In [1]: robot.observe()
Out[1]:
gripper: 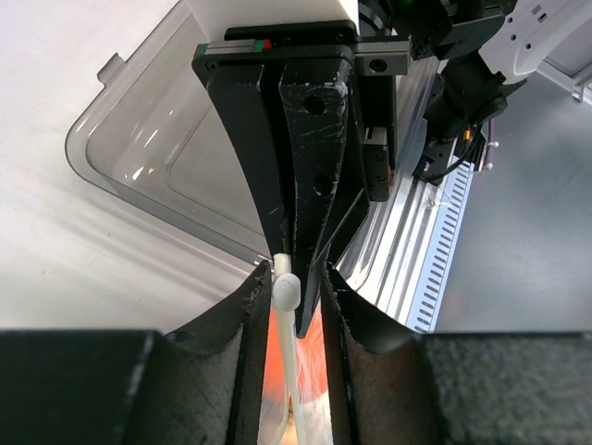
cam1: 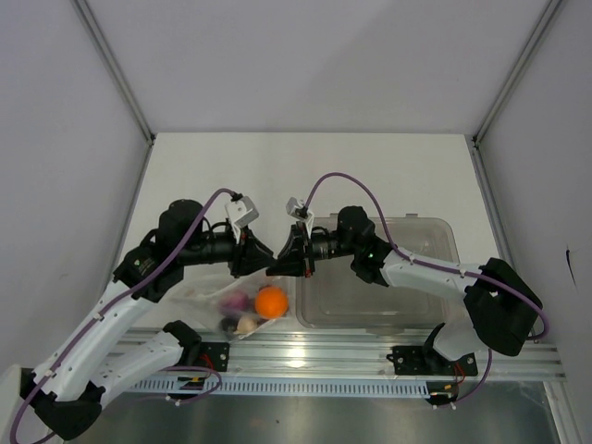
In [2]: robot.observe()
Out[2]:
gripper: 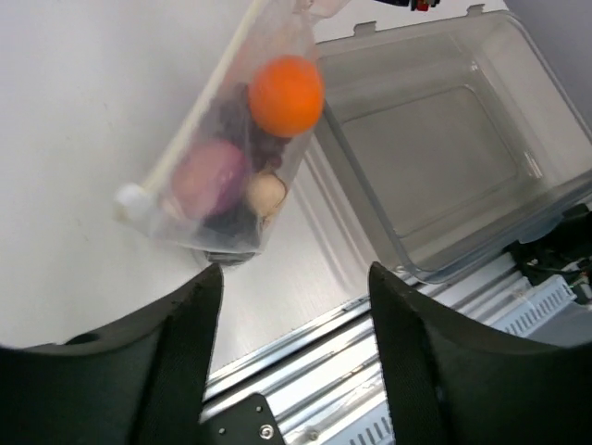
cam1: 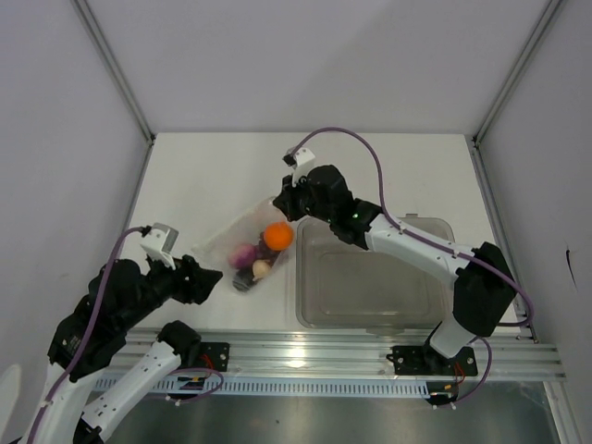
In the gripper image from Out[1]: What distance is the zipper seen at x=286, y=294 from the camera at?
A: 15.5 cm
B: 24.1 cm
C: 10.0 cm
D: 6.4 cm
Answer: A
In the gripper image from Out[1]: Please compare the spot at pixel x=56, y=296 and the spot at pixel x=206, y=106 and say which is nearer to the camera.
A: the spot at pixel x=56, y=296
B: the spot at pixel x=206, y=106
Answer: A
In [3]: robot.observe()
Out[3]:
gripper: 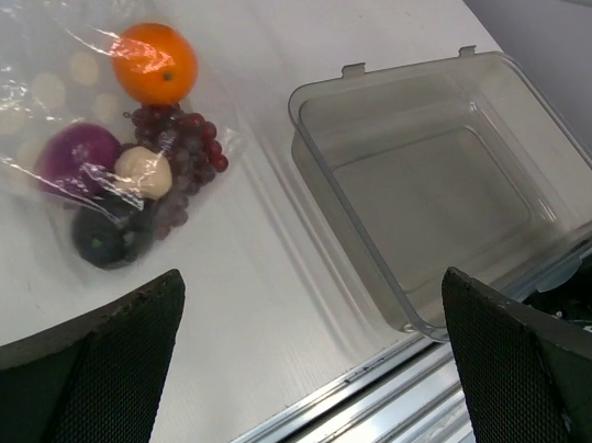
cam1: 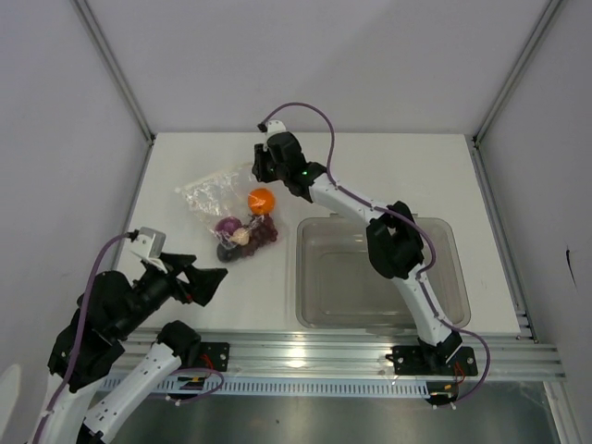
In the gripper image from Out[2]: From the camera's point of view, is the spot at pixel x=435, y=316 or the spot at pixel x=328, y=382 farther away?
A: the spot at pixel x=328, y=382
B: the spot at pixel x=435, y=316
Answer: A
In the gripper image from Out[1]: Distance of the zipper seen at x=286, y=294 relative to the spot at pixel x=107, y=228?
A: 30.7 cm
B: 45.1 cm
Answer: A
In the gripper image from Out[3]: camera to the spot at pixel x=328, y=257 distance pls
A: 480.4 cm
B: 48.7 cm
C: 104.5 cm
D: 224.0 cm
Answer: B
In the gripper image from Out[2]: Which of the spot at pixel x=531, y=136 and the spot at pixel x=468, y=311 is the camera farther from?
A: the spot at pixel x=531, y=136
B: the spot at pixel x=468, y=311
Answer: A
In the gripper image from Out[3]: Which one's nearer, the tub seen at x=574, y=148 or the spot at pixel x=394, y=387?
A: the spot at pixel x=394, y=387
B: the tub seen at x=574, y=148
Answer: A
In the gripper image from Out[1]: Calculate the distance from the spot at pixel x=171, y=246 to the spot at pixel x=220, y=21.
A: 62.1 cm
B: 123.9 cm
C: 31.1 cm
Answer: C
